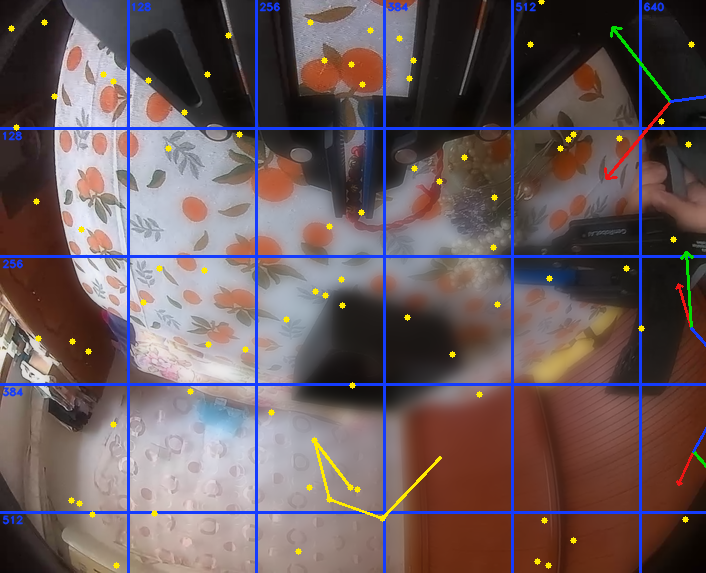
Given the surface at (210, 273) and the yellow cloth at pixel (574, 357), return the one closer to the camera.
The closer one is the surface at (210, 273).
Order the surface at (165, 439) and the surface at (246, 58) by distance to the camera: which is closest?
The surface at (246, 58).
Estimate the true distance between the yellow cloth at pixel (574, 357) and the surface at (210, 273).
Approximately 76.3 cm.
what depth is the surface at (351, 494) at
I'd estimate 160.5 cm.
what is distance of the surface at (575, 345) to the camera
Approximately 49.6 cm.
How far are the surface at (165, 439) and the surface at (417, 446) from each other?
About 167.3 cm, straight-line.
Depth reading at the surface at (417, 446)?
That's 119.5 cm.
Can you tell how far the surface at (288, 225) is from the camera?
Depth: 18.2 cm.
